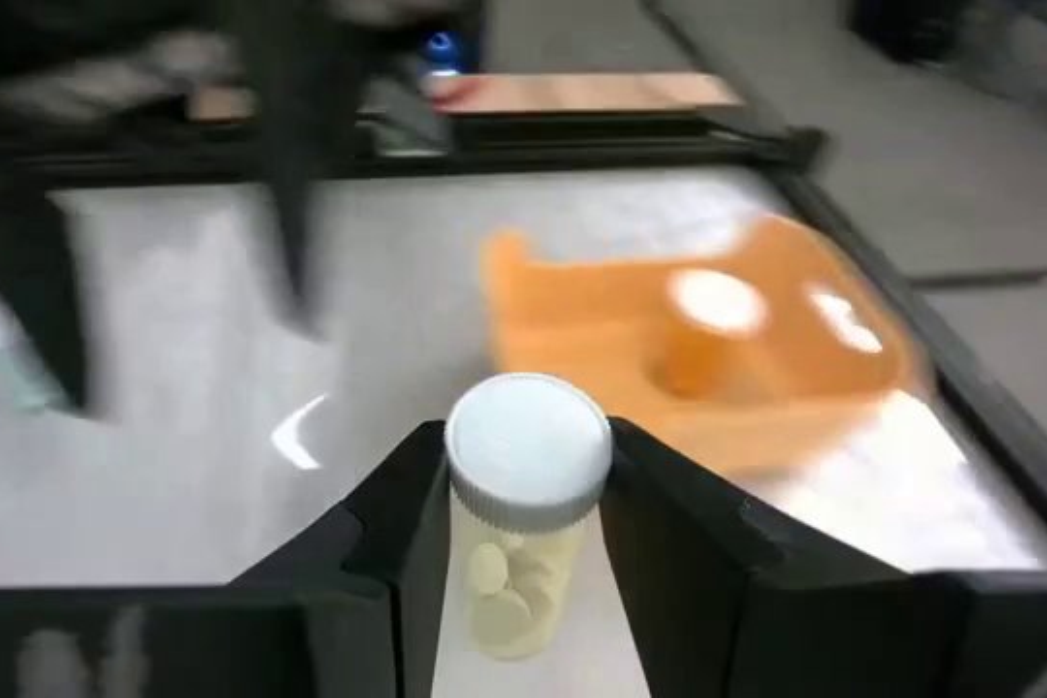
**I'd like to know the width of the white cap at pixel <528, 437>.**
1.0 in

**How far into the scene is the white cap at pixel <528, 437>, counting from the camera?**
3.8 in

